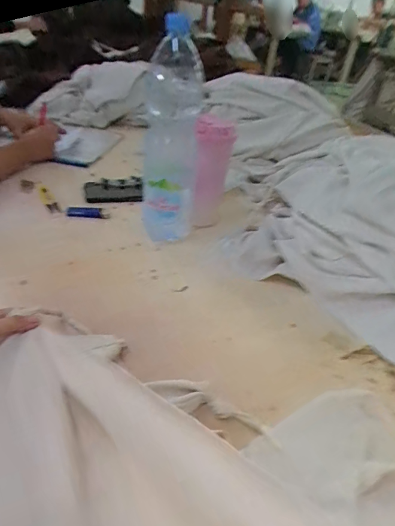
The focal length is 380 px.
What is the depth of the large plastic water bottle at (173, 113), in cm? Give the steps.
Edges: (177, 12), (170, 242)
True size ≈ 35.3 cm
Size in the image = √((177 - 170)² + (242 - 12)²) = 230 px
Distance from the camera = focal length × true size / size in the image = 380 × 35.3 / 230 = 58.3 cm
